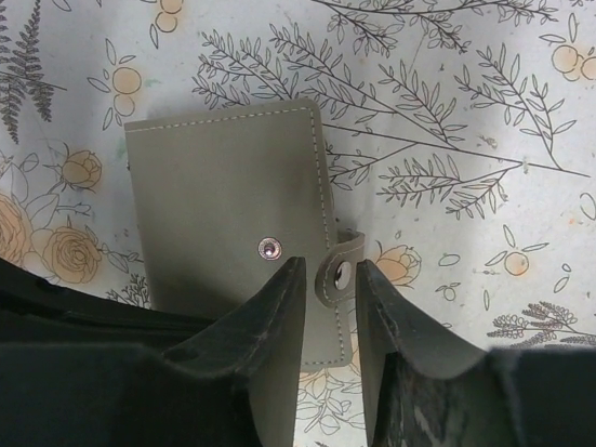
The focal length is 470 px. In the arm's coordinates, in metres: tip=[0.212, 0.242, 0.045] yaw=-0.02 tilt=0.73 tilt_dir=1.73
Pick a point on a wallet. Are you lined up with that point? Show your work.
Wallet: pixel (227, 165)
Going straight down, the gripper lands at: (340, 252)
Offset right in the picture ≈ -0.041 m
Offset up in the picture ≈ 0.032 m
Picture right, in the arm's axes = (cos(yaw), sin(yaw)) = (cos(-0.02), sin(-0.02)) = (1.000, -0.020)
Picture up, in the arm's axes = (-sin(yaw), cos(yaw)) = (0.020, 1.000)
Move = offset right * picture right + offset up * picture up = -0.041 * (1.000, -0.020) + 0.032 * (0.020, 1.000) = (-0.040, 0.033) m
Target = tip + move = (0.212, 0.242) + (-0.040, 0.033) = (0.172, 0.275) m
Length of the move = sqrt((-0.040)^2 + 0.033^2) = 0.052 m
Lined up (within 0.02 m)? 0.052 >= 0.02, so no
